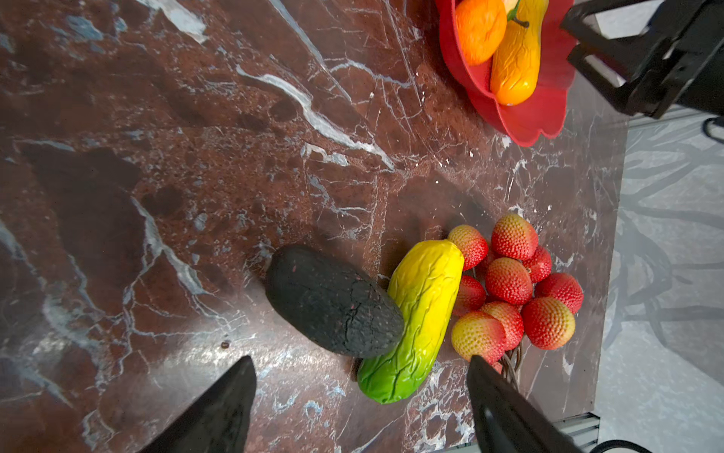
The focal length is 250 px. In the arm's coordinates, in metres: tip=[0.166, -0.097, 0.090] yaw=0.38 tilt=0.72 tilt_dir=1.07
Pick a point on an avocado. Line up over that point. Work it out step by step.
Avocado: pixel (333, 306)
Spot straight below the gripper: (307, 328)
Error right in the picture: about 0.012 m
Error up in the picture: about 0.010 m
Picture right, in the arm's axes = (cos(yaw), sin(yaw)) = (cos(0.38), sin(0.38)) = (0.929, 0.371)
Picture up, in the arm's axes = (-sin(yaw), cos(yaw)) = (-0.371, 0.929)
Move = error right * picture right + error up * picture up = 0.012 * (0.929, 0.371) + 0.010 * (-0.371, 0.929) = (0.007, 0.014) m
New position = tip + move = (0.166, -0.097) + (0.007, 0.014) = (0.173, -0.083) m
Distance to move = sqrt(0.007^2 + 0.014^2) = 0.016 m
Already lined up (within 0.02 m)? 0.016 < 0.02, so yes
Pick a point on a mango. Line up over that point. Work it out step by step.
Mango: pixel (419, 313)
Spot straight below the gripper: (307, 328)
Error right in the picture: about 0.081 m
Error up in the picture: about -0.009 m (measured in the arm's xy plane; from this camera angle, the point appears above the landing spot)
Picture right, in the arm's axes = (cos(yaw), sin(yaw)) = (cos(0.38), sin(0.38)) = (0.929, 0.371)
Picture up, in the arm's axes = (-sin(yaw), cos(yaw)) = (-0.371, 0.929)
Move = error right * picture right + error up * picture up = 0.081 * (0.929, 0.371) + (-0.009) * (-0.371, 0.929) = (0.079, 0.022) m
New position = tip + move = (0.166, -0.097) + (0.079, 0.022) = (0.245, -0.075) m
Distance to move = sqrt(0.079^2 + 0.022^2) = 0.082 m
Already lined up (within 0.02 m)? 0.082 >= 0.02, so no
